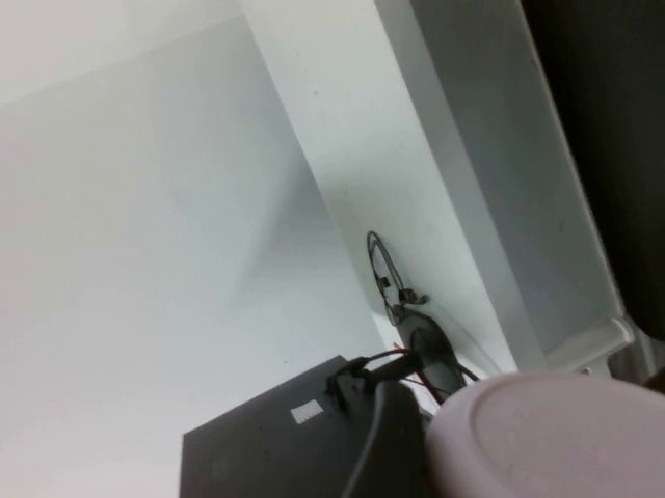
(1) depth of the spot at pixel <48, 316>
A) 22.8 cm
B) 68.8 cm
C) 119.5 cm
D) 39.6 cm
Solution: C) 119.5 cm
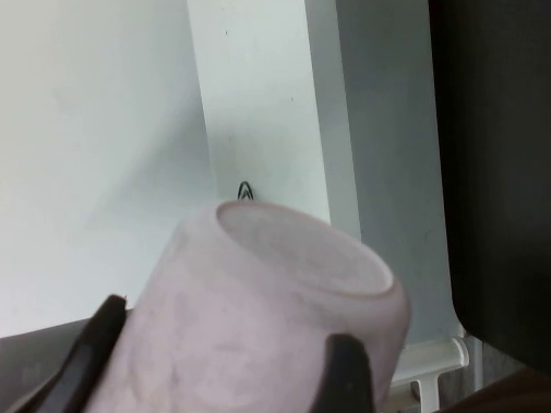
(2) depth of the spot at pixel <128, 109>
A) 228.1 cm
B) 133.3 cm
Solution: B) 133.3 cm
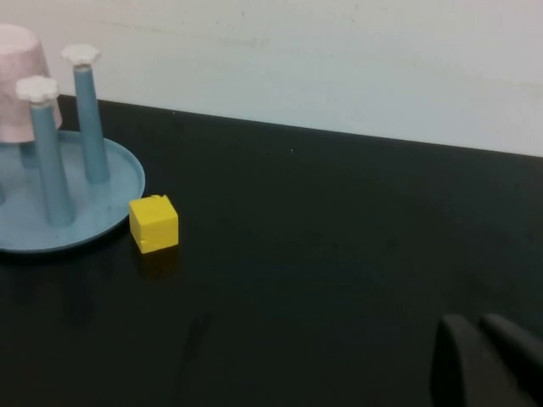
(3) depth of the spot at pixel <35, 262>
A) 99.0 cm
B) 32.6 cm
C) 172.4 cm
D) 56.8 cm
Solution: B) 32.6 cm
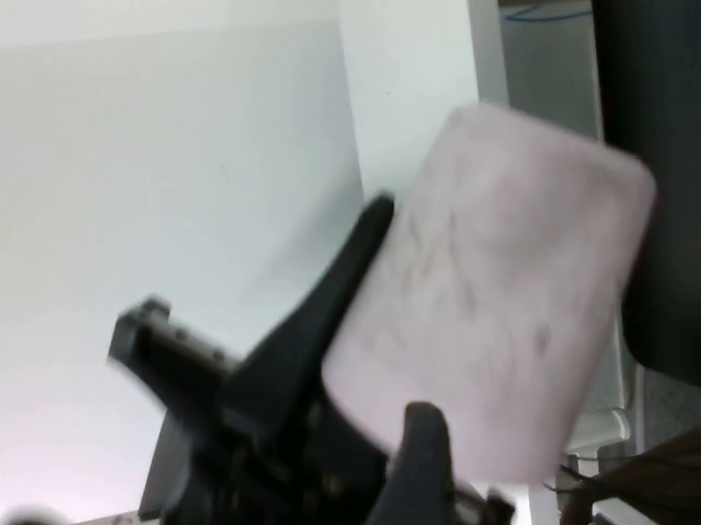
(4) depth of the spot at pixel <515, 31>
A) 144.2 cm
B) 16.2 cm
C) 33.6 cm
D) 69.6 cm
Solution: A) 144.2 cm
